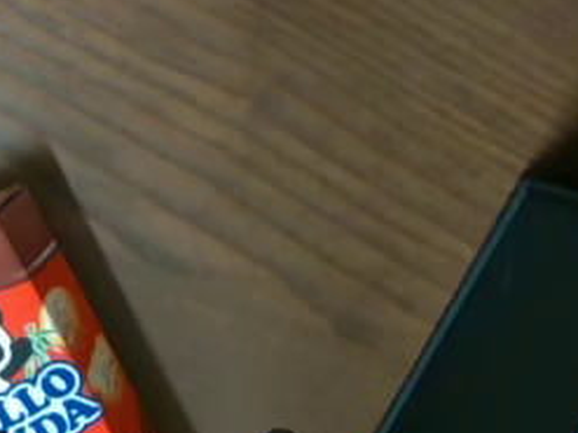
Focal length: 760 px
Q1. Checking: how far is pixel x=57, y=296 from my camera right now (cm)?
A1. 24.0 cm

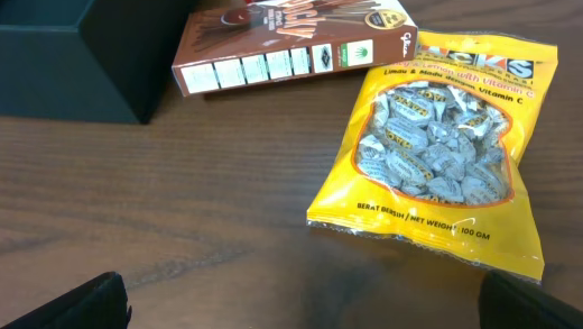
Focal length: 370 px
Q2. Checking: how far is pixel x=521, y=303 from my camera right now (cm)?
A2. 7.6 cm

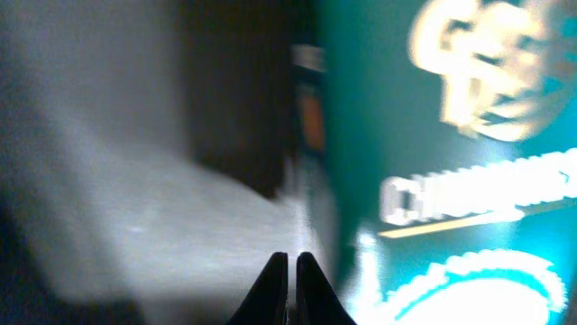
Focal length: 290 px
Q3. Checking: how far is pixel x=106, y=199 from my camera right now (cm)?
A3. 10.2 cm

